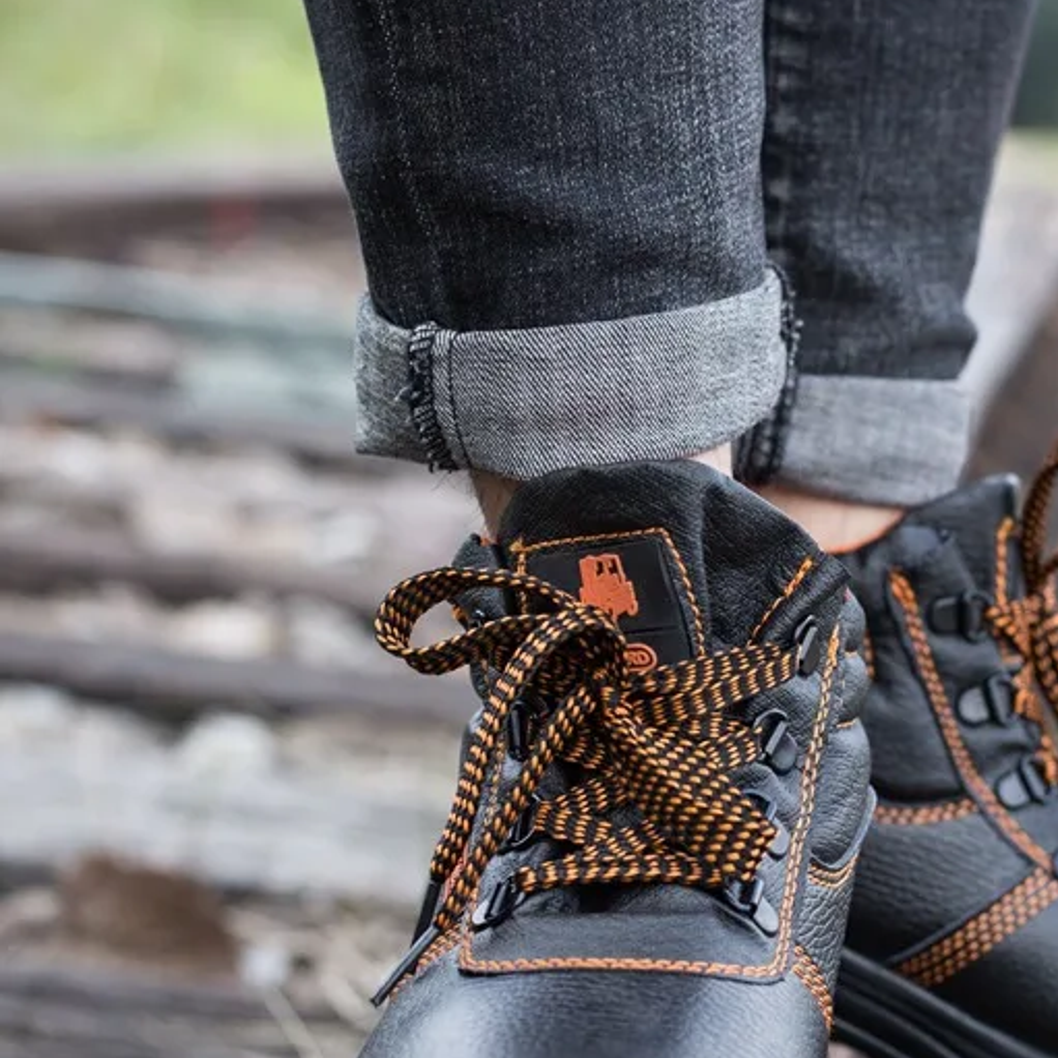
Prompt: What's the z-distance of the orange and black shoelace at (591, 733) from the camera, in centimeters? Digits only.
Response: 69.8

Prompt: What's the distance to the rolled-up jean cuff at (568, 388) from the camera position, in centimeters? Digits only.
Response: 70.6

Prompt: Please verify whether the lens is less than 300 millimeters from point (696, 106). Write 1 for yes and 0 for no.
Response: 0

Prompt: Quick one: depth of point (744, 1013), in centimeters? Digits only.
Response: 67.1

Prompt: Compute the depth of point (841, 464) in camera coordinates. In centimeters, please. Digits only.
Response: 81.8

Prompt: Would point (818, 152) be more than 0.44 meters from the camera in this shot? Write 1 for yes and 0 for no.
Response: 1

